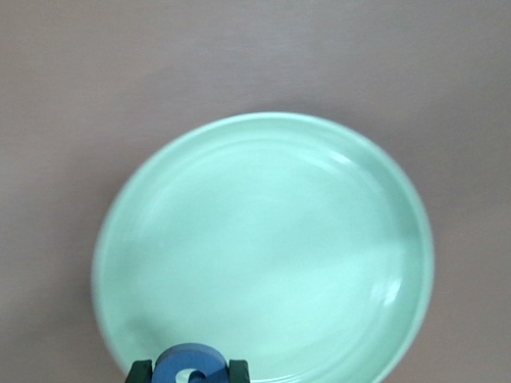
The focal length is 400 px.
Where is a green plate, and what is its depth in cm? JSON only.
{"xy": [268, 241], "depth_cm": 24.8}
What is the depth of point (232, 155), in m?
0.232
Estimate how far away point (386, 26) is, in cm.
22.4
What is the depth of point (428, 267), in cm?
23.3
